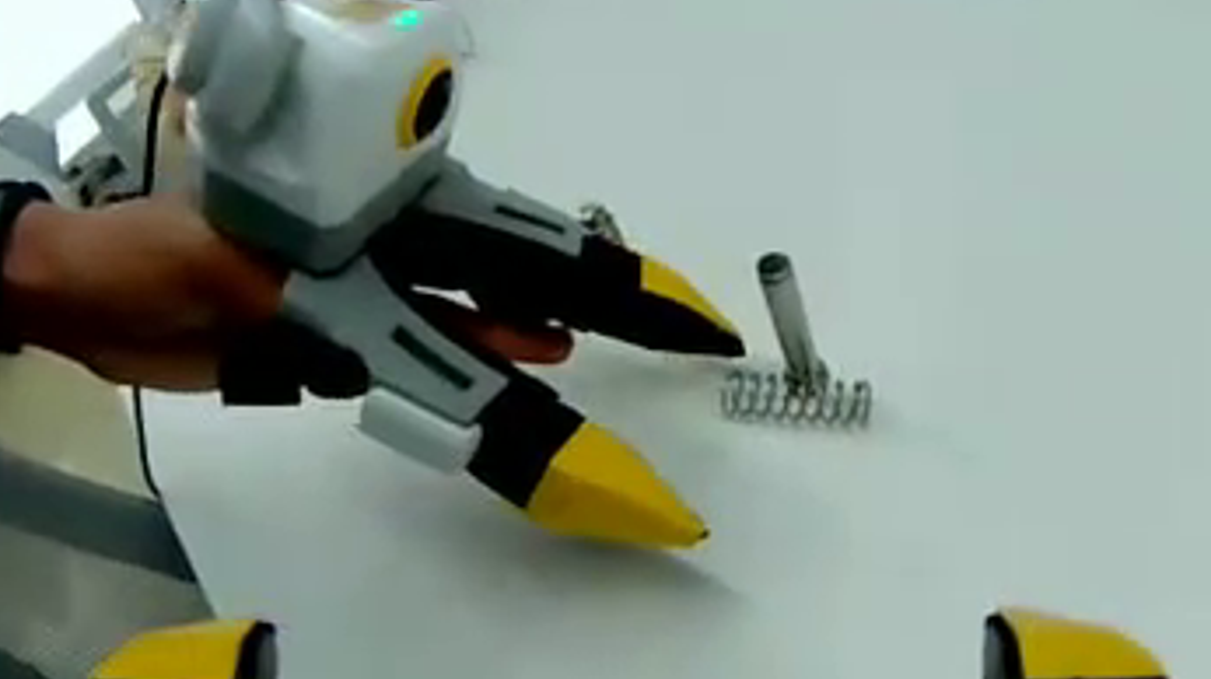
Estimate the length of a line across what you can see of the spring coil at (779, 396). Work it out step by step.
Real size ≈ 5.4 cm
Endpoints: (722, 390), (868, 406)
Size in the image = √((868 - 722)² + (406 - 390)²) = 147 px
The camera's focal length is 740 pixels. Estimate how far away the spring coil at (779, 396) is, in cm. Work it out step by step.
Depth = focal length × real size / size in the image = 740 × 5.4 / 147 = 27.2 cm
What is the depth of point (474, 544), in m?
0.258
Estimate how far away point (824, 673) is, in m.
0.182
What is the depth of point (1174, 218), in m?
0.244
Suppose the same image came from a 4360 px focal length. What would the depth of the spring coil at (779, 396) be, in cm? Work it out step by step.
Depth = focal length × real size / size in the image = 4360 × 5.4 / 147 = 160.2 cm
